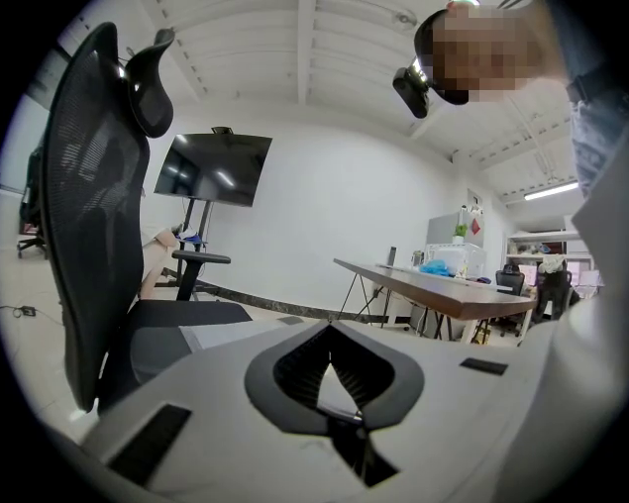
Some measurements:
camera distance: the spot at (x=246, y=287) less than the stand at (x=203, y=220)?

No

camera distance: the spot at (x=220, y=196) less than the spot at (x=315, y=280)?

Yes

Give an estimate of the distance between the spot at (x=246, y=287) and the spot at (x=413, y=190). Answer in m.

2.3

